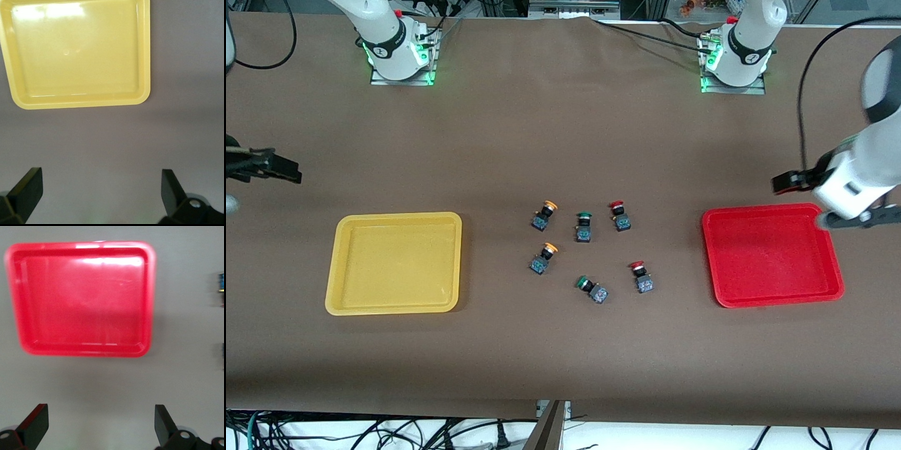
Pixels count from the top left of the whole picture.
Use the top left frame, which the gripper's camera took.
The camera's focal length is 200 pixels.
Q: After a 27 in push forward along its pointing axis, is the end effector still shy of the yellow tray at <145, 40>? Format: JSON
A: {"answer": false}
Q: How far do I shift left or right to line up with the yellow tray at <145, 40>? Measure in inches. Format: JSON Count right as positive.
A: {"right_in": 3.0}
